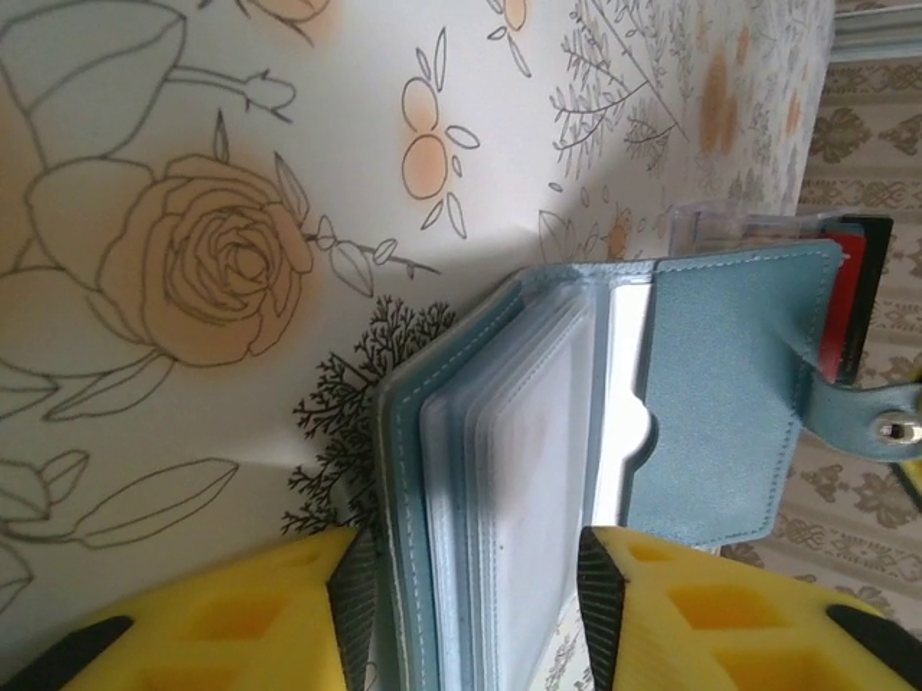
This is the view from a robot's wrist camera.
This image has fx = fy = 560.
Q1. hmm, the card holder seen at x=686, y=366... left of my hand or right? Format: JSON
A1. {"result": "right"}

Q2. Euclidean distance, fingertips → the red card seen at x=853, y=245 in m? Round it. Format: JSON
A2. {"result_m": 0.25}

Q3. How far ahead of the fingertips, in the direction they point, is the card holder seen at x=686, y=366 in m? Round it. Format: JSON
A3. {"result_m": 0.07}

